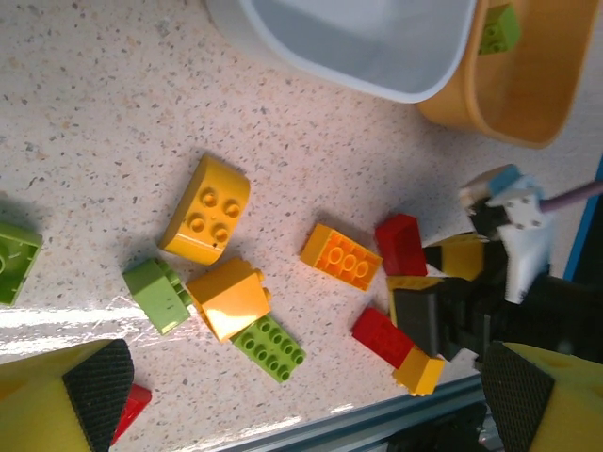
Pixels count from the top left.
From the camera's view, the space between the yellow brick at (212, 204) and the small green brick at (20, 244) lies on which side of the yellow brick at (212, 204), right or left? left
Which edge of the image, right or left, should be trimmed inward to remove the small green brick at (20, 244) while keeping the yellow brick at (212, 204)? left
